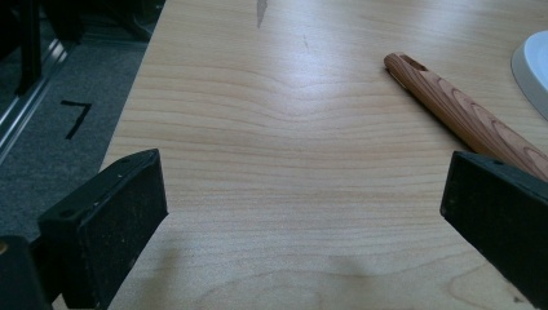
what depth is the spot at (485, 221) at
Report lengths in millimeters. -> about 74 millimeters
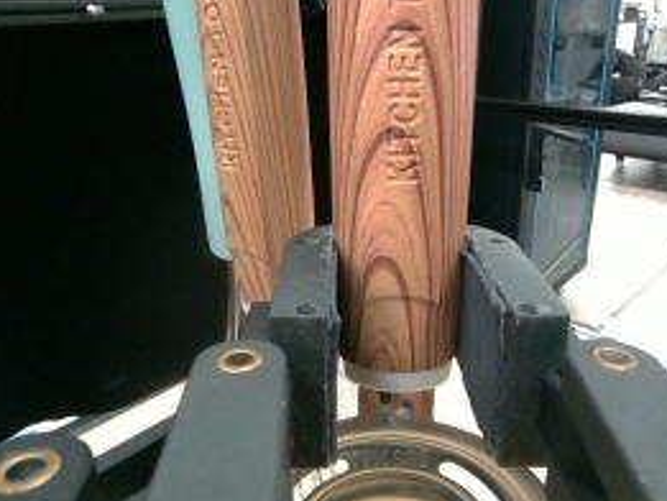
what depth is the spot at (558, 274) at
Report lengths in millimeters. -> about 1992 millimeters
